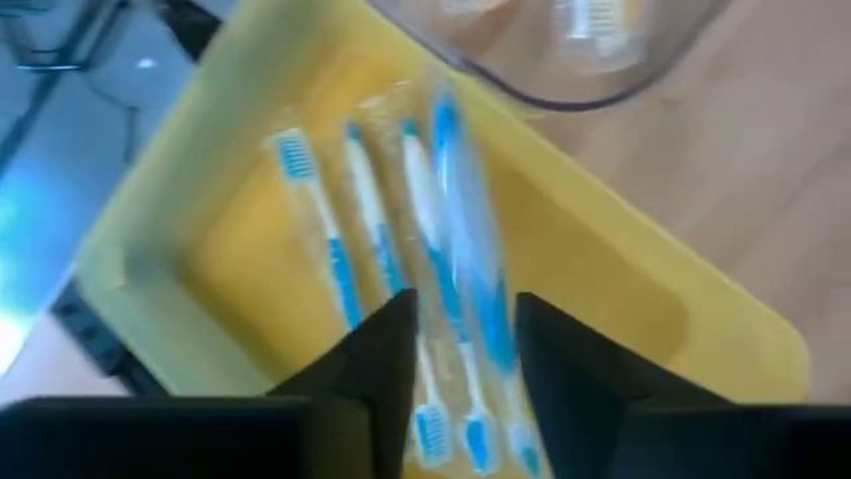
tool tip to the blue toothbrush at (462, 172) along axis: 120 mm
